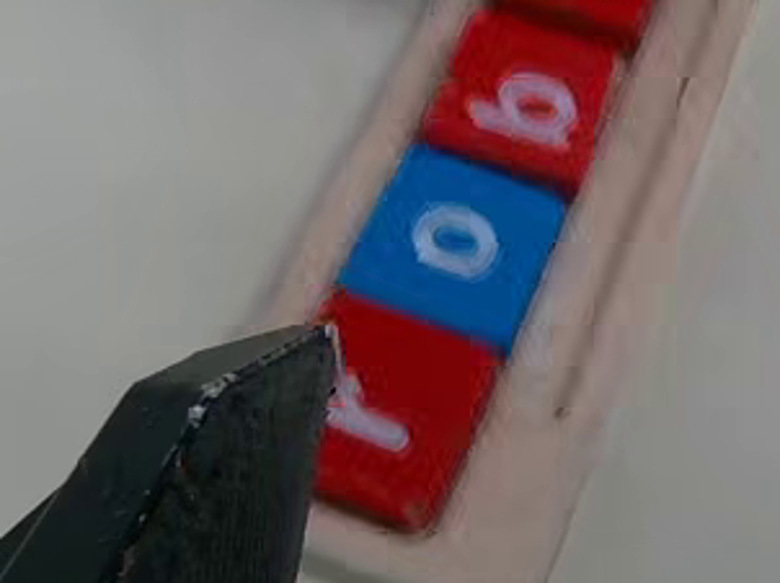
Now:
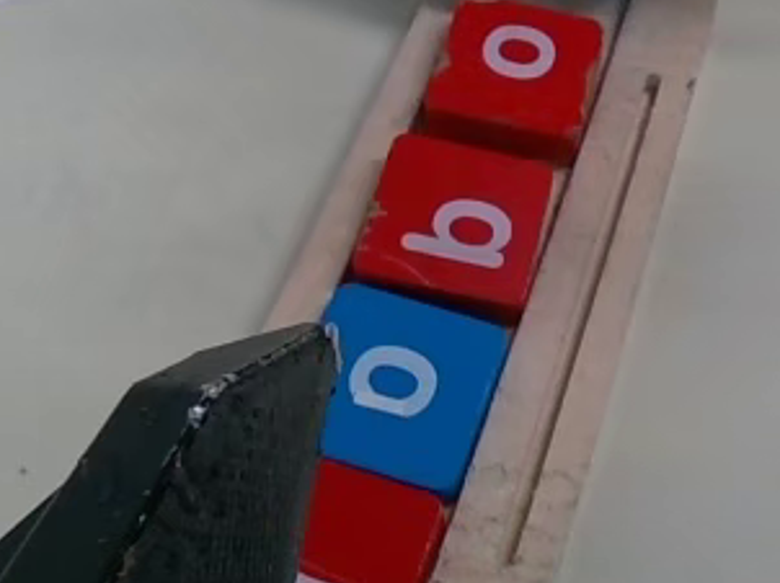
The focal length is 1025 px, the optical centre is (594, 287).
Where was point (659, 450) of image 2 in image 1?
[707, 327]
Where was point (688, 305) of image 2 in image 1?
[742, 195]
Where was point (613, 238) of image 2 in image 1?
[672, 127]
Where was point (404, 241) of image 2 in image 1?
[471, 114]
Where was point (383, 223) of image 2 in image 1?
[452, 97]
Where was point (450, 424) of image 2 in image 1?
[507, 285]
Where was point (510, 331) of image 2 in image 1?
[568, 204]
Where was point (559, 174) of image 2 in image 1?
[622, 62]
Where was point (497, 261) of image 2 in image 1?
[559, 139]
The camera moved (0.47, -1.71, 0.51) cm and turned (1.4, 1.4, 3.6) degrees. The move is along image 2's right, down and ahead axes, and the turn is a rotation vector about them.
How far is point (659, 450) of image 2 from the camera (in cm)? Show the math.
In image 1: (707, 327)
Lens distortion: small
Without the rotation = (707, 327) rotated by (-1.4, -1.4, -3.6) degrees = (685, 346)
Disparity in y = 346 − 450 = -104 px
Pixels from centre = 346 − 287 = 59 px
Depth = (focal length × move down − pixels from centre × move ahead) / disparity = (1025 × (-1.71) − 59 × 0.51) / (-104) = (-1752.75 − 30.09) / (-104) = -1782.84 / (-104) = 17.1 cm
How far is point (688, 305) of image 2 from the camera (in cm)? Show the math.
In image 1: (742, 195)
Lens distortion: small
Without the rotation = (742, 195) rotated by (-1.4, -1.4, -3.6) degrees = (711, 212)
Disparity in y = 212 − 305 = -93 px
Pixels from centre = 212 − 287 = -75 px
Depth = (focal length × move down − pixels from centre × move ahead) / disparity = (1025 × (-1.71) − (-75) × 0.51) / (-93) = (-1752.75 − (-38.25)) / (-93) = -1714.5 / (-93) = 18.4 cm
